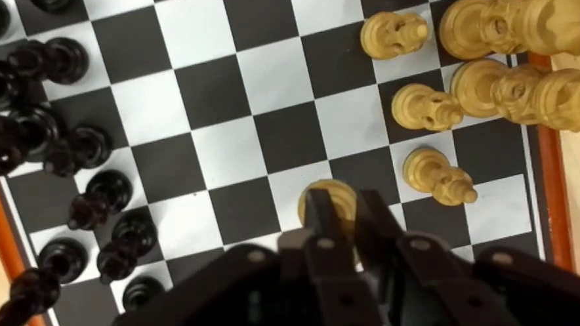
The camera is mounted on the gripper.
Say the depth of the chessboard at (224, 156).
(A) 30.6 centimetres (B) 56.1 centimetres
A
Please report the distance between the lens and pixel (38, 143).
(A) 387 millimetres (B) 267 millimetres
B
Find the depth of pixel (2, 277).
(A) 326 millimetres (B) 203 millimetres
A
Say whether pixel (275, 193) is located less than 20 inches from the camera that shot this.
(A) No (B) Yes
B
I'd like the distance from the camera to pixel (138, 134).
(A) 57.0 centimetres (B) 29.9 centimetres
B
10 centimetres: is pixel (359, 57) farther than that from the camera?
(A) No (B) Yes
B
